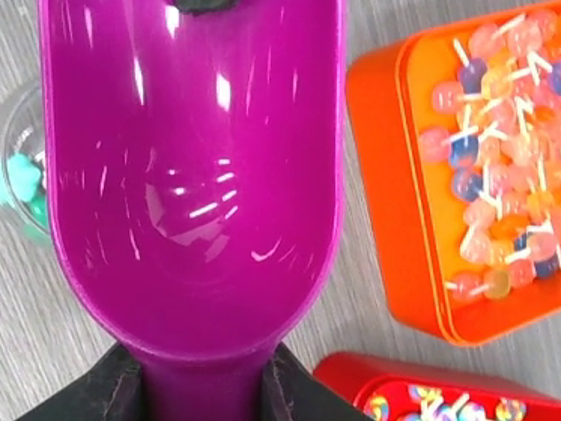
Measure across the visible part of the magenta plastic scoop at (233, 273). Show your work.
Physical span ≈ 5.2 cm
Endpoints: (65, 273), (327, 273)
Span in the image = 327 - 65 = 262 px
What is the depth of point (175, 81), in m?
0.131
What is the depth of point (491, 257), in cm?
40.8
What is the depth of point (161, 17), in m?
0.129
